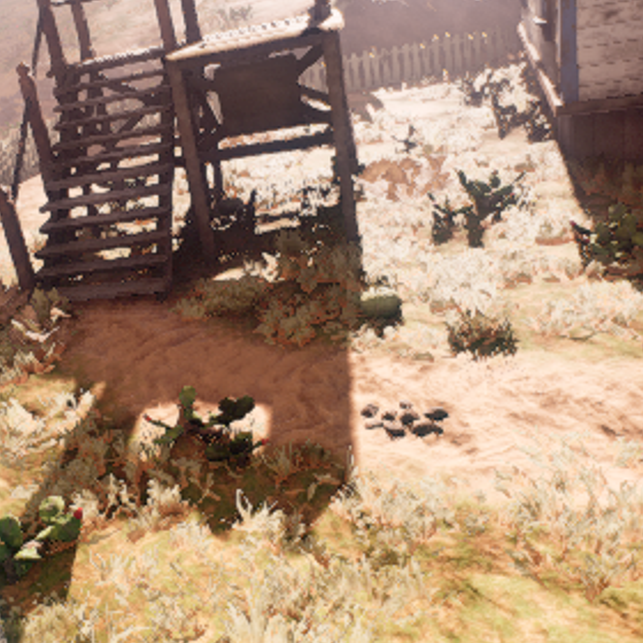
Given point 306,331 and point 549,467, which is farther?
point 306,331

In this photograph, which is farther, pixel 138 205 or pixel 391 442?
pixel 138 205

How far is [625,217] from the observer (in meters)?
6.95

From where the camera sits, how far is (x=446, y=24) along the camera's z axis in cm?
2158

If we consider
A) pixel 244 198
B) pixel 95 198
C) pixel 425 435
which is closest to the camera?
pixel 425 435

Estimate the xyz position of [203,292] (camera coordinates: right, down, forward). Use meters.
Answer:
(-1.29, -0.32, 7.72)

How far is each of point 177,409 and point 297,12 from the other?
19.4 m

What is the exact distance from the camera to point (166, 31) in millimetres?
8126

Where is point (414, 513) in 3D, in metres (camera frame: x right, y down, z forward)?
(0.45, 1.01, 4.20)

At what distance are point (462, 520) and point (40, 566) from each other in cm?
242

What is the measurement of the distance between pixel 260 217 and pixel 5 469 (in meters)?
5.80

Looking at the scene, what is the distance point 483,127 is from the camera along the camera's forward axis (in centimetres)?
1295

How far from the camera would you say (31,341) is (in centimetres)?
656

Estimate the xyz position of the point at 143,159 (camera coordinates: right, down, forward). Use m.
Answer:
(-3.94, -3.58, 15.52)

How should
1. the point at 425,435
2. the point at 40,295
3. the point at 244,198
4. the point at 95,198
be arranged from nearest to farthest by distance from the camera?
1. the point at 425,435
2. the point at 40,295
3. the point at 95,198
4. the point at 244,198

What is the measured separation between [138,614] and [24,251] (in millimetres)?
4941

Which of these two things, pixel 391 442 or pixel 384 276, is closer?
pixel 391 442

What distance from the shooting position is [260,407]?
5609 mm

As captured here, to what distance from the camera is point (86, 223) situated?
800 centimetres

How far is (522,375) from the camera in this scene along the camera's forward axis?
5.65 meters

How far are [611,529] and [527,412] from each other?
50.5 inches

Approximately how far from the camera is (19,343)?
263 inches

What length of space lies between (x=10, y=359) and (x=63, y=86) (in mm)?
4538
